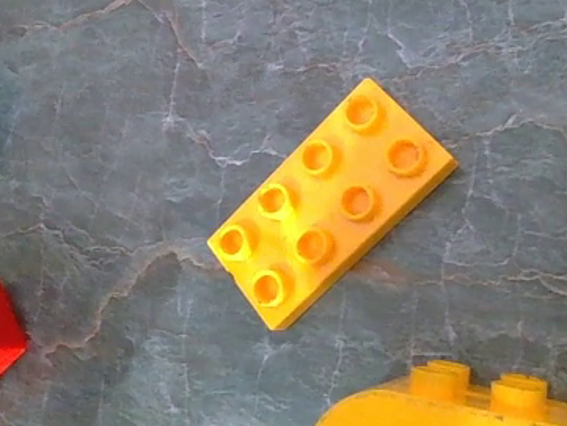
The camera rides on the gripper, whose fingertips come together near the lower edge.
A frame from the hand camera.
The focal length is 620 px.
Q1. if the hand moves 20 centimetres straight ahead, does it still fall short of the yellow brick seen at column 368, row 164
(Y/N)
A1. N

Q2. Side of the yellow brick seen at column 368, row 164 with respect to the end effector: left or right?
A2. right

